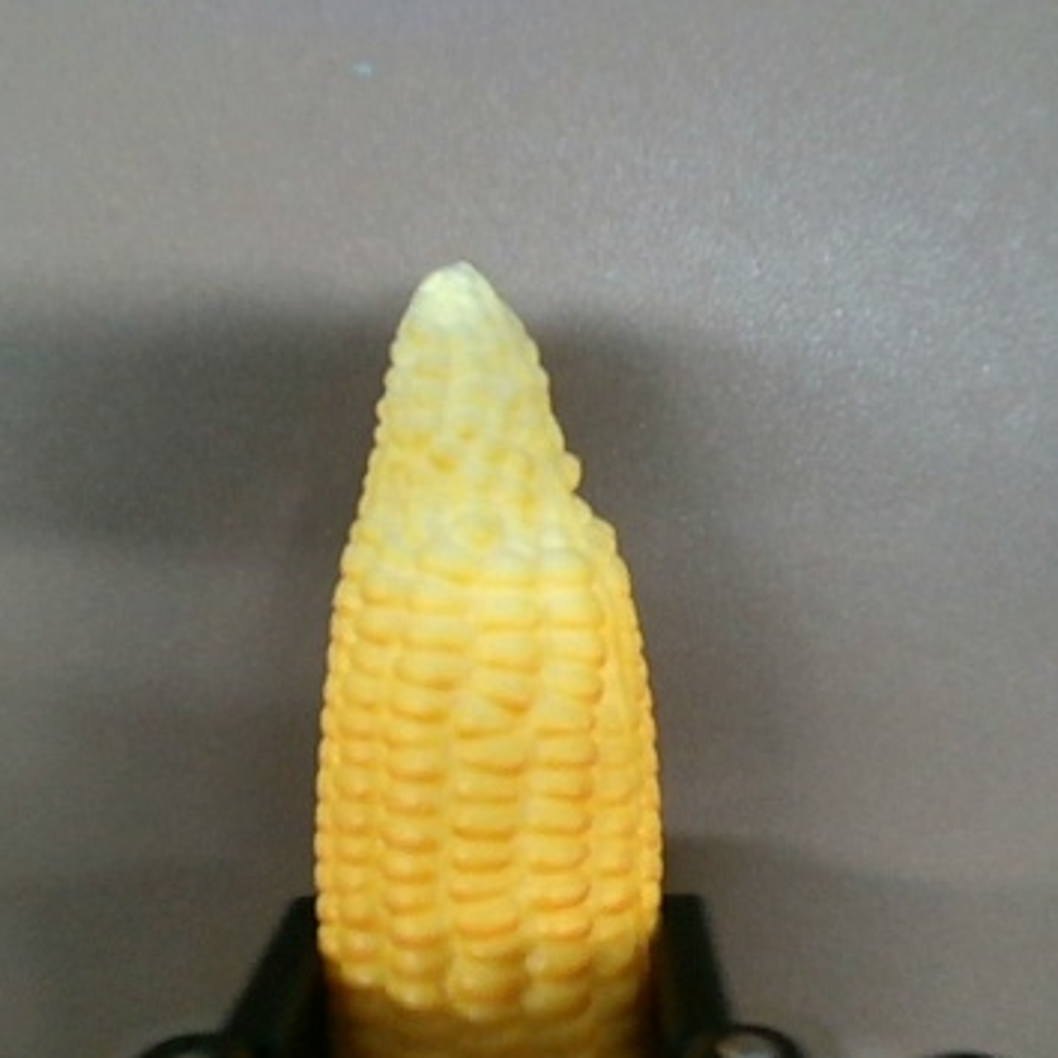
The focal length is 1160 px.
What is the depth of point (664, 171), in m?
0.149
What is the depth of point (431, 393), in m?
0.131
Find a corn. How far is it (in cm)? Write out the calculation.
Pixel: (485, 790)
Endpoints: (321, 753), (653, 753)
Span in the image = 653 − 321 = 332 px
Real span ≈ 3.9 cm
Depth = focal length × real span ÷ span in the image = 1160 × 3.9 ÷ 332 = 13.6 cm
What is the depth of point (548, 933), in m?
0.128
